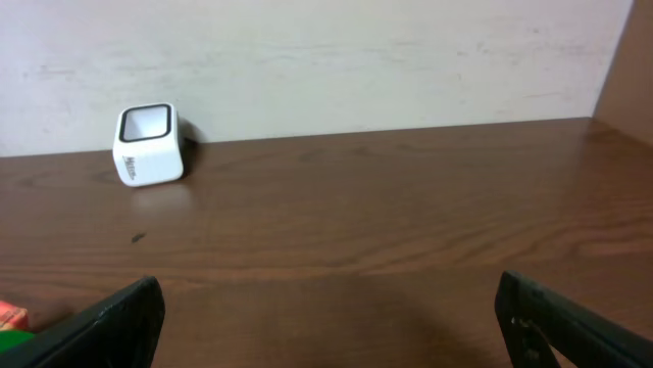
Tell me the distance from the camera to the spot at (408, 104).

598 mm

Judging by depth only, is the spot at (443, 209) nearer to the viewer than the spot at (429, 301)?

nope

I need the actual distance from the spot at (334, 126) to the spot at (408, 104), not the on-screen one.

140 mm

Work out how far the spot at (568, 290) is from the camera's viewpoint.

292 mm

